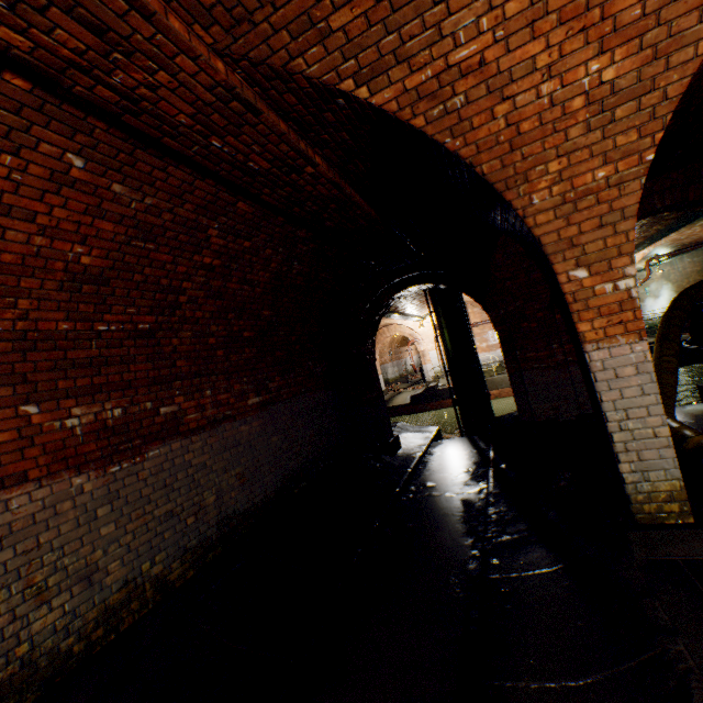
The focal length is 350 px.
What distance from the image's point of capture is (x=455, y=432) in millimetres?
20812

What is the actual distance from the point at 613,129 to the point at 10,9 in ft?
12.3

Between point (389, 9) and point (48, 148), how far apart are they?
252 cm

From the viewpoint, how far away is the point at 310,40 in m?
2.30

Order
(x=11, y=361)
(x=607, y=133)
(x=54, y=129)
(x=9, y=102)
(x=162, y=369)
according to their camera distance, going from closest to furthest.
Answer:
(x=9, y=102) < (x=54, y=129) < (x=607, y=133) < (x=11, y=361) < (x=162, y=369)

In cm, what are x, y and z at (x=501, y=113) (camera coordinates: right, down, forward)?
(114, -182, 268)

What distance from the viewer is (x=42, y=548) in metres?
3.00

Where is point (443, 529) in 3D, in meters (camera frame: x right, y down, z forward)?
(1.36, 2.64, 5.20)

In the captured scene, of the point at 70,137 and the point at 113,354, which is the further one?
the point at 113,354

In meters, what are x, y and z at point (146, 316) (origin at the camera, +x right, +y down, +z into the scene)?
(-2.36, -0.40, 4.04)

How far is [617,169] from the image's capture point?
2775mm

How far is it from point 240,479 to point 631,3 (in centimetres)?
608

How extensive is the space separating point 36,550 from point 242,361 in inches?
128

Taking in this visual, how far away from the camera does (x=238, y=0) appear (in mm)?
2025

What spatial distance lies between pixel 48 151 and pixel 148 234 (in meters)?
1.09

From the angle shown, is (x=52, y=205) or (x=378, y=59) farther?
(x=52, y=205)

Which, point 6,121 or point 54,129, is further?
point 54,129

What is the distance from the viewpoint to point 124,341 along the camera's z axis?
12.7 feet

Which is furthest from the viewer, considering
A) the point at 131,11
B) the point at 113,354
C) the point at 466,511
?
the point at 466,511

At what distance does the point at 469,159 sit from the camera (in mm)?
2926

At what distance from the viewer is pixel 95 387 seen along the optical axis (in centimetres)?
361

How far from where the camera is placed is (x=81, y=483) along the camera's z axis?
3367mm

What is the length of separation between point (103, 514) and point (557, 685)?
4073 millimetres
